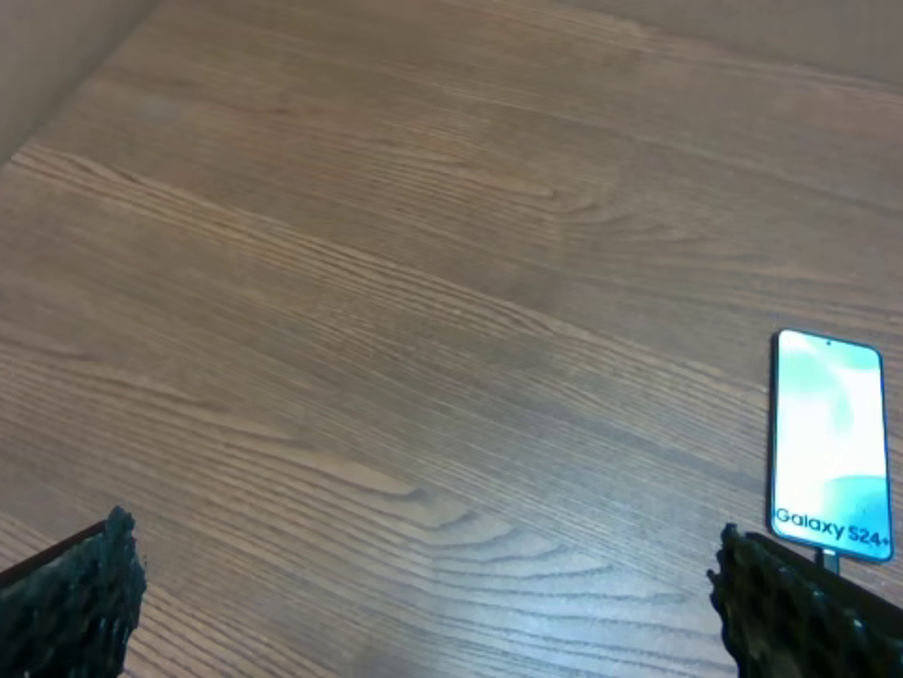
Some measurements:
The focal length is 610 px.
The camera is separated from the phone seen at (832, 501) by 40.2 centimeters.
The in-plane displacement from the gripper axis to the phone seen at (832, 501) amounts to 26.4 centimeters to the right and 20.1 centimeters down.
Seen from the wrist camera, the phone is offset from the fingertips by 26.4 centimeters to the right.
